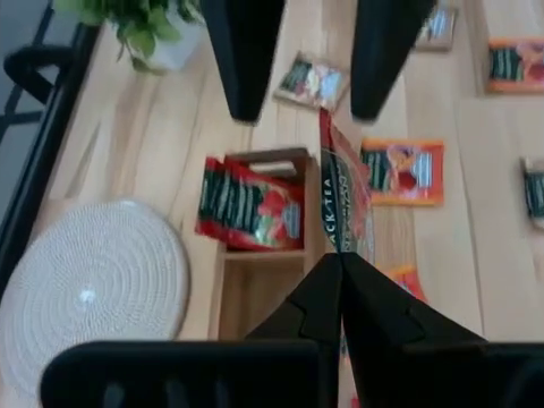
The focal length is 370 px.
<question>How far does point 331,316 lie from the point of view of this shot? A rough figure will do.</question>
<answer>Point 331,316 sits about 67 millimeters away.</answer>
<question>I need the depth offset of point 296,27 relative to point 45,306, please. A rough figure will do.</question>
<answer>It's 61 millimeters deeper.</answer>
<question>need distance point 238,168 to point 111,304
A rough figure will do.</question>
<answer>Looks like 178 millimeters.</answer>
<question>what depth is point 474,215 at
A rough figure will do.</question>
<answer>290 millimeters.</answer>
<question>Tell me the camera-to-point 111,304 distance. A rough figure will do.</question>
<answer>I'd say 354 millimeters.</answer>
